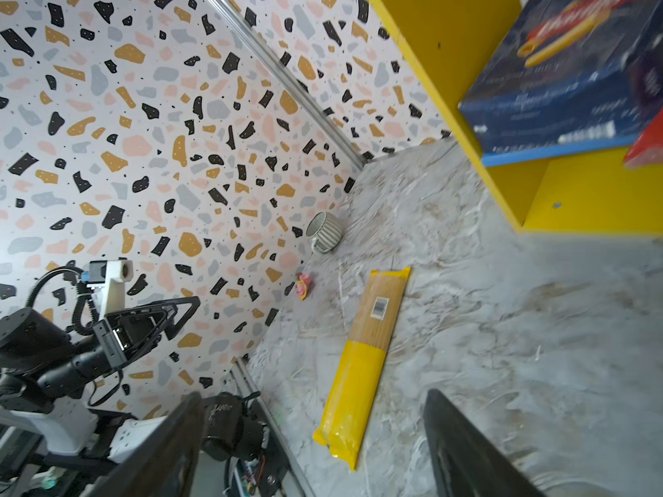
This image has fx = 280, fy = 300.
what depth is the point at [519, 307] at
372 millimetres

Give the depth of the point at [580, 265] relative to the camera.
352 millimetres

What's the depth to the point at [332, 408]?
450 millimetres

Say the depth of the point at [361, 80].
723 millimetres

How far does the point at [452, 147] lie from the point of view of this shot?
657 millimetres

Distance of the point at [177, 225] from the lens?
734 millimetres

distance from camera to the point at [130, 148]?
669 millimetres

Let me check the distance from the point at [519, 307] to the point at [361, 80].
612 millimetres

